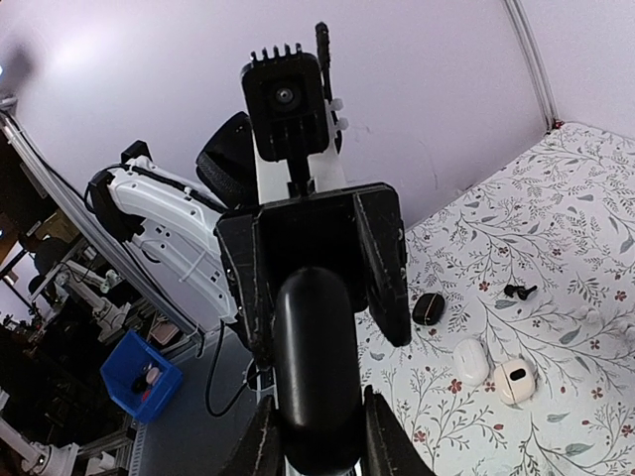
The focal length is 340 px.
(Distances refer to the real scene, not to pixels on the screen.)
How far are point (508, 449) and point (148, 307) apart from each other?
1206 millimetres

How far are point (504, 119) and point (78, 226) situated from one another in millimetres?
974

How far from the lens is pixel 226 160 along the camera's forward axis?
0.234 meters

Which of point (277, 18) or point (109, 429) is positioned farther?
point (109, 429)

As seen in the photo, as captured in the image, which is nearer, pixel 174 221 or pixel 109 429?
pixel 174 221

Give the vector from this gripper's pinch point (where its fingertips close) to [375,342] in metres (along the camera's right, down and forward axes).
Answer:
(0.087, 0.113, 0.409)

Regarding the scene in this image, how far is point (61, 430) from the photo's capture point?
78.25 inches

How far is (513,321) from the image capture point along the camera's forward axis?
1.279ft

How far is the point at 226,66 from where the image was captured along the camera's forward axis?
541 millimetres

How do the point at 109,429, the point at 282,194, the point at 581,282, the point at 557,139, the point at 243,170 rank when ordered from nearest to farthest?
the point at 282,194 < the point at 243,170 < the point at 581,282 < the point at 557,139 < the point at 109,429

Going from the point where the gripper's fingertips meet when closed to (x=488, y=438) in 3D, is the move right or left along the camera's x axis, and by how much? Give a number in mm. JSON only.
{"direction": "right", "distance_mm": 187}

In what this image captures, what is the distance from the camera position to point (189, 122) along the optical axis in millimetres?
573

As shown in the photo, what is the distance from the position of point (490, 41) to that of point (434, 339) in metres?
0.622

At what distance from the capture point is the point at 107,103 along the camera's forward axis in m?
0.523

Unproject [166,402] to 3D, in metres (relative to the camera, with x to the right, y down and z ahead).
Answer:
(-0.340, 0.371, 0.641)

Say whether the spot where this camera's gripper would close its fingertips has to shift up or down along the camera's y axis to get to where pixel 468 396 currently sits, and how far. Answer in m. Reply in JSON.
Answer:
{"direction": "down", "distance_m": 0.142}

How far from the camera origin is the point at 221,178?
9.54 inches

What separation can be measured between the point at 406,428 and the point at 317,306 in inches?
14.55

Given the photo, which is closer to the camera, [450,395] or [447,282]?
[450,395]

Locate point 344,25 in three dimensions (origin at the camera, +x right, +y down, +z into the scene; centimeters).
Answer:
(4.8, -38.8, 54.0)

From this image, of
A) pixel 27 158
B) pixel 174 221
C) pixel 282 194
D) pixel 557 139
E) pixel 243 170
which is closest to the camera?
pixel 282 194

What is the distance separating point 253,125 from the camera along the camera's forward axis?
145 mm

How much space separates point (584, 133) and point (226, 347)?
91.9cm

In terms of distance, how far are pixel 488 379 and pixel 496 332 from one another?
69 mm

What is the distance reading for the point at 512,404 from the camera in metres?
0.311

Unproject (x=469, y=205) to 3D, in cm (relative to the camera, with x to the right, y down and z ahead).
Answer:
(29.6, -5.9, 61.8)

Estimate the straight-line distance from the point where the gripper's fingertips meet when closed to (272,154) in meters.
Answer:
0.111
